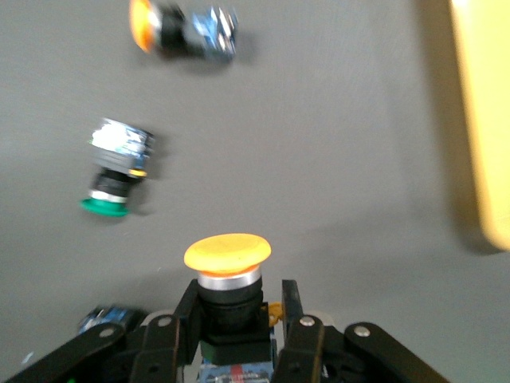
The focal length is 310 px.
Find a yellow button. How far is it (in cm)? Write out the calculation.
Pixel: (221, 254)
Edge pixels: (185, 253), (269, 253)
Size in pixels = 269 − 185 = 84 px
Real size ≈ 3.7 cm
Distance from the camera = focal length × real size / size in pixels = 310 × 3.7 / 84 = 13.7 cm
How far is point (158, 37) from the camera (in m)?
0.241
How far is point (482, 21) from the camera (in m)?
0.276
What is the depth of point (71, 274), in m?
0.289
